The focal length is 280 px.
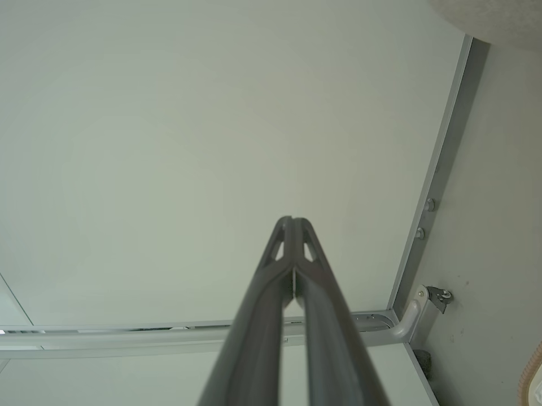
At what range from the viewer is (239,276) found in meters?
0.823

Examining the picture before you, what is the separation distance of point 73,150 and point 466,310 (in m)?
0.997

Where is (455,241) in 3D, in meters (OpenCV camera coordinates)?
(0.482, 0.100, 0.695)

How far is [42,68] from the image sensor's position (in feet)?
1.765

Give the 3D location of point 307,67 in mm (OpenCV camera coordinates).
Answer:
(75, -279, 567)

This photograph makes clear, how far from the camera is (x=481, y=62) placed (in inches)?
23.34

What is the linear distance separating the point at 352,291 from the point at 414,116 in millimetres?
559

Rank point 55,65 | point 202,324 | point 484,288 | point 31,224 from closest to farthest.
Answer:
point 55,65, point 484,288, point 31,224, point 202,324

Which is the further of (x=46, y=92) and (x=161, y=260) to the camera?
(x=161, y=260)

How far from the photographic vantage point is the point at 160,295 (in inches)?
32.92

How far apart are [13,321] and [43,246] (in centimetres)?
34.5

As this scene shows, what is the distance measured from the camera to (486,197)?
58.9 cm

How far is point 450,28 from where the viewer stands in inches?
20.96

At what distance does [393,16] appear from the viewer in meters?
0.523

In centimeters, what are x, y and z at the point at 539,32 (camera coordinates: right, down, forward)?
(22.1, -14.2, 20.6)

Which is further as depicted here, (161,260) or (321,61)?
(161,260)

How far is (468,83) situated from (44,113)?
947 millimetres

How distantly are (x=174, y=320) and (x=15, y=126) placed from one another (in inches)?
25.93

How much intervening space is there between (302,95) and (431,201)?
494 mm

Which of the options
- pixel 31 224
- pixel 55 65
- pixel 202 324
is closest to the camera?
pixel 55 65

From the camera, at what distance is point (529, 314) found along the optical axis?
484 millimetres

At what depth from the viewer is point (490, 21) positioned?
236 mm

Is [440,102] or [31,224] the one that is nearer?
[440,102]
